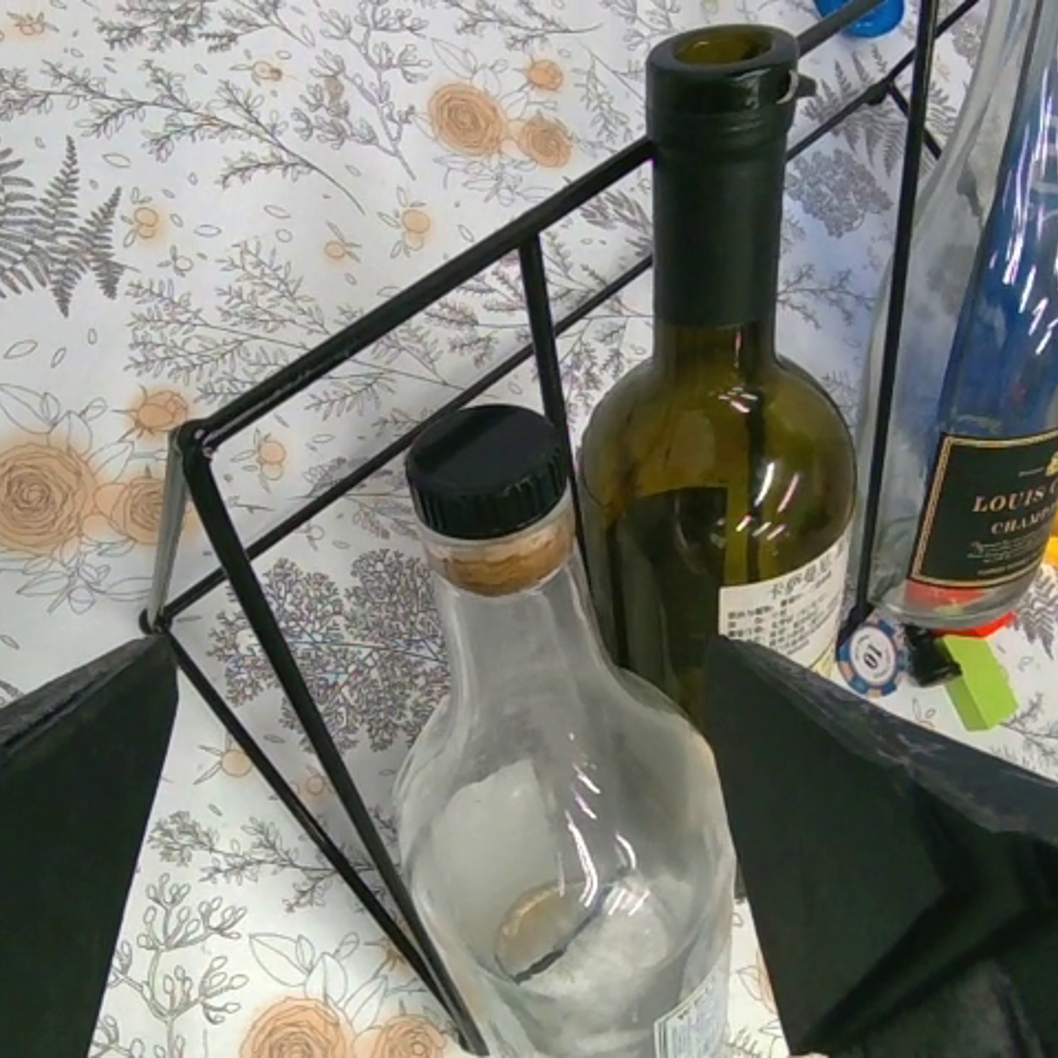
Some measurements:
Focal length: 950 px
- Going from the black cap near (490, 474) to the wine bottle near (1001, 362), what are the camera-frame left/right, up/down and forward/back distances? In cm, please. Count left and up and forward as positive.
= -18.9, 5.2, 17.2
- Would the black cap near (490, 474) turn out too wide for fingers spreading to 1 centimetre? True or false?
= True
